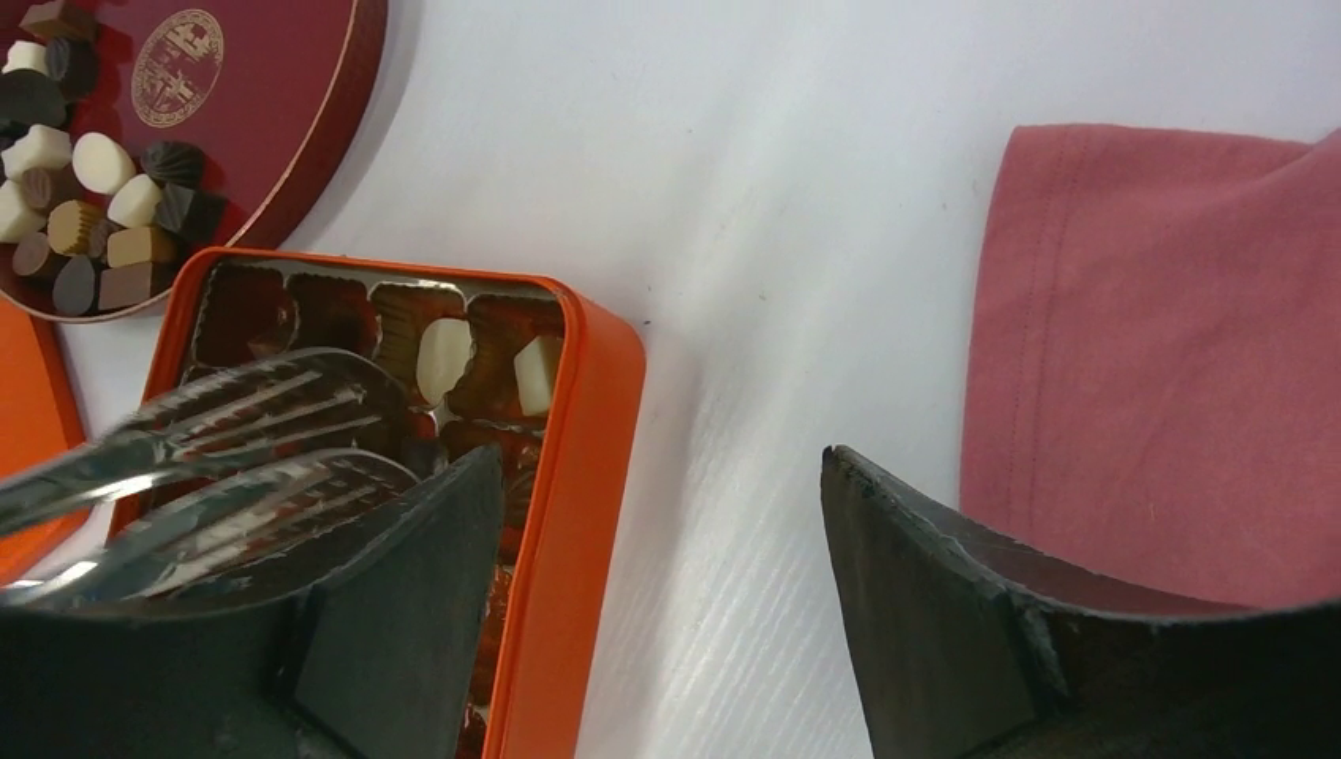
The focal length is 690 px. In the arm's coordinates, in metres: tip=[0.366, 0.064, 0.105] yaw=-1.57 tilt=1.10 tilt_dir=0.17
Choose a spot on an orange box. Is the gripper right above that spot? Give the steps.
Orange box: at (560, 570)
Spot straight below the gripper: (750, 477)
Error right in the picture ≈ -0.054 m
Error up in the picture ≈ -0.030 m
Picture right, in the arm's axes = (cos(yaw), sin(yaw)) = (cos(-1.57), sin(-1.57)) = (0.001, -1.000)
Picture up, in the arm's axes = (-sin(yaw), cos(yaw)) = (1.000, 0.001)
Move = error right × picture right + error up × picture up = -0.054 × (0.001, -1.000) + (-0.030) × (1.000, 0.001) = (-0.030, 0.054) m
Target = tip + move = (0.366, 0.064) + (-0.030, 0.054) = (0.336, 0.118) m
Distance to move = √((-0.030)² + 0.054²) = 0.062 m
Lined up (within 0.02 m)? 0.062 ≥ 0.02, so no
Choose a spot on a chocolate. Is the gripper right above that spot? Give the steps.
Chocolate: at (174, 158)
Spot straight below the gripper: (750, 477)
Error right in the picture ≈ -0.291 m
Error up in the picture ≈ 0.163 m
Picture right, in the arm's axes = (cos(yaw), sin(yaw)) = (cos(-1.57), sin(-1.57)) = (0.001, -1.000)
Picture up, in the arm's axes = (-sin(yaw), cos(yaw)) = (1.000, 0.001)
Move = error right × picture right + error up × picture up = -0.291 × (0.001, -1.000) + 0.163 × (1.000, 0.001) = (0.163, 0.291) m
Target = tip + move = (0.366, 0.064) + (0.163, 0.291) = (0.529, 0.355) m
Distance to move = √(0.163² + 0.291²) = 0.334 m
Lined up (within 0.02 m)? 0.334 ≥ 0.02, so no
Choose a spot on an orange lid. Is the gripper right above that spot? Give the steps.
Orange lid: at (40, 411)
Spot straight below the gripper: (750, 477)
Error right in the picture ≈ -0.385 m
Error up in the picture ≈ 0.038 m
Picture right, in the arm's axes = (cos(yaw), sin(yaw)) = (cos(-1.57), sin(-1.57)) = (0.001, -1.000)
Picture up, in the arm's axes = (-sin(yaw), cos(yaw)) = (1.000, 0.001)
Move = error right × picture right + error up × picture up = -0.385 × (0.001, -1.000) + 0.038 × (1.000, 0.001) = (0.038, 0.385) m
Target = tip + move = (0.366, 0.064) + (0.038, 0.385) = (0.404, 0.449) m
Distance to move = √(0.038² + 0.385²) = 0.387 m
Lined up (within 0.02 m)? 0.387 ≥ 0.02, so no
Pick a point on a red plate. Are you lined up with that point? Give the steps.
Red plate: at (239, 78)
Spot straight below the gripper: (750, 477)
Error right in the picture ≈ -0.268 m
Error up in the picture ≈ 0.211 m
Picture right, in the arm's axes = (cos(yaw), sin(yaw)) = (cos(-1.57), sin(-1.57)) = (0.001, -1.000)
Picture up, in the arm's axes = (-sin(yaw), cos(yaw)) = (1.000, 0.001)
Move = error right × picture right + error up × picture up = -0.268 × (0.001, -1.000) + 0.211 × (1.000, 0.001) = (0.211, 0.268) m
Target = tip + move = (0.366, 0.064) + (0.211, 0.268) = (0.577, 0.332) m
Distance to move = √(0.211² + 0.268²) = 0.341 m
Lined up (within 0.02 m)? 0.341 ≥ 0.02, so no
